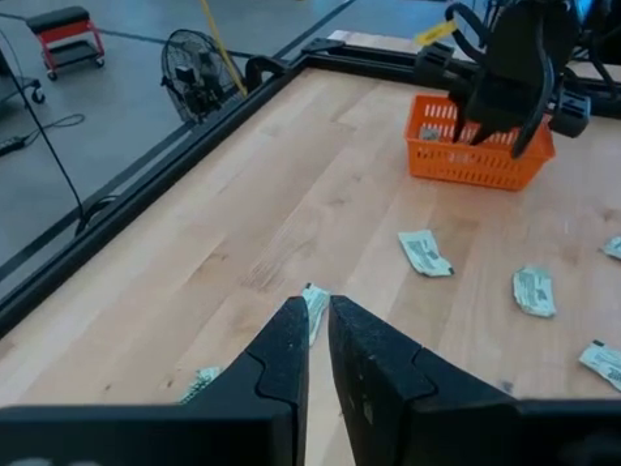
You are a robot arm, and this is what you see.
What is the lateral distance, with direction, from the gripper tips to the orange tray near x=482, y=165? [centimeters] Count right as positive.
+21.3
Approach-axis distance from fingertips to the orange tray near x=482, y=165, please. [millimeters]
359
